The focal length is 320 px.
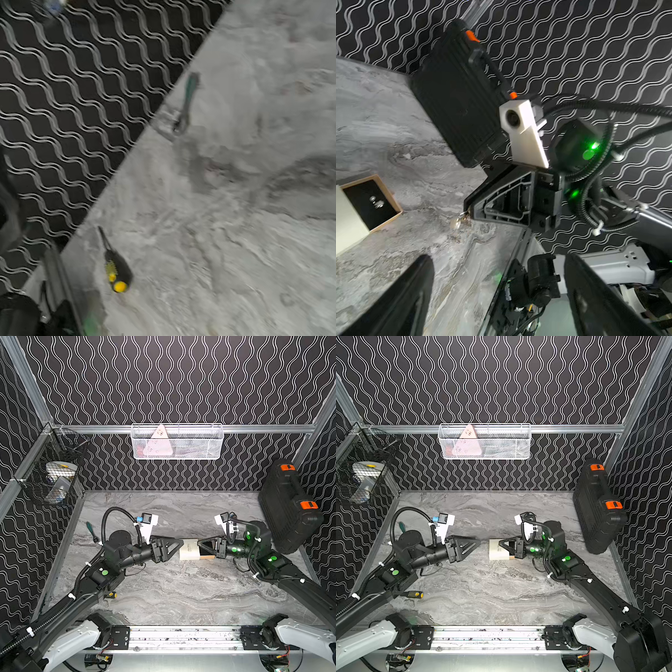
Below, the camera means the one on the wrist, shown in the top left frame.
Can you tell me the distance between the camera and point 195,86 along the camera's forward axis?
663 millimetres

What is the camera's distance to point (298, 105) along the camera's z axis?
1.471 ft

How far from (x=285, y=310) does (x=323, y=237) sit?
0.078 metres

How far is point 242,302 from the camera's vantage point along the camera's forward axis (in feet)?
1.151

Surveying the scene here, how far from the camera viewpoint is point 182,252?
450 mm

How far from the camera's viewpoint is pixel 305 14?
0.539 m

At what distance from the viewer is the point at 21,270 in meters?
0.746

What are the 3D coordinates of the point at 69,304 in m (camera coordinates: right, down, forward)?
(-0.188, 0.243, 0.566)

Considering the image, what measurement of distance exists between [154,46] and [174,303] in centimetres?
56.1

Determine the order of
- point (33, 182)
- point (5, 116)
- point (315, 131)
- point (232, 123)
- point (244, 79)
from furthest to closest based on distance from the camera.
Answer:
point (33, 182)
point (5, 116)
point (244, 79)
point (232, 123)
point (315, 131)

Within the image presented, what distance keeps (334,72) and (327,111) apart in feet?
0.191

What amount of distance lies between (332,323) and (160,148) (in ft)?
1.364

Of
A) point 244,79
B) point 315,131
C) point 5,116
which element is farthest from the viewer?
point 5,116

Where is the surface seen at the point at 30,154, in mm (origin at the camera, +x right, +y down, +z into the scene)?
(-316, -28, 691)

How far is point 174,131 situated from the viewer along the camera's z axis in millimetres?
636

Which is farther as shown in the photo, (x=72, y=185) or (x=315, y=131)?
(x=72, y=185)

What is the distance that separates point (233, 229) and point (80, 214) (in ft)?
1.602

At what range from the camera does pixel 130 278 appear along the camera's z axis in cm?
49.8

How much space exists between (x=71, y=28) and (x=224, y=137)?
1.324 ft

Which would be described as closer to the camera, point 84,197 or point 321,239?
point 321,239

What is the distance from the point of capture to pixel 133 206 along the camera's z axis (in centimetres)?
60.1

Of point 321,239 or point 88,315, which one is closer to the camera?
point 321,239

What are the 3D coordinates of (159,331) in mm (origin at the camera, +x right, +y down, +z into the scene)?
(-12, 202, 404)
